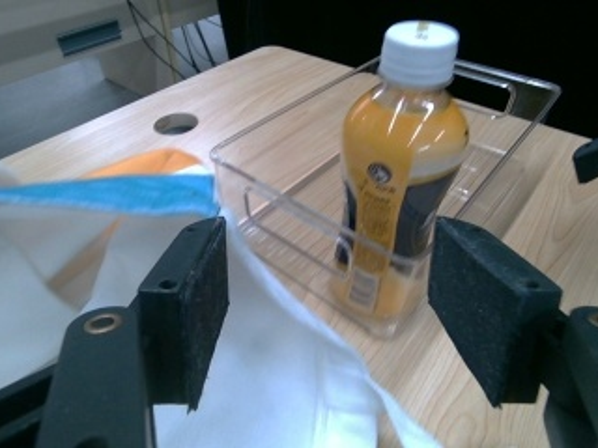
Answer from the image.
Tell me which of the white tote bag at x=4, y=299 and the juice bottle at x=393, y=176 sits nearer to the lens. the juice bottle
camera to point x=498, y=284 longer than camera to point x=412, y=340? no
Which has the lower depth value, point x=137, y=64 or point x=129, y=208? point x=129, y=208
What's the distance to point x=4, y=402 from the camera position? A rough figure will do. approx. 59 mm
Estimate the distance between the camera and point x=163, y=387. A rough figure will do. approx. 73 mm
Point x=354, y=213: less than 100 mm from camera? no
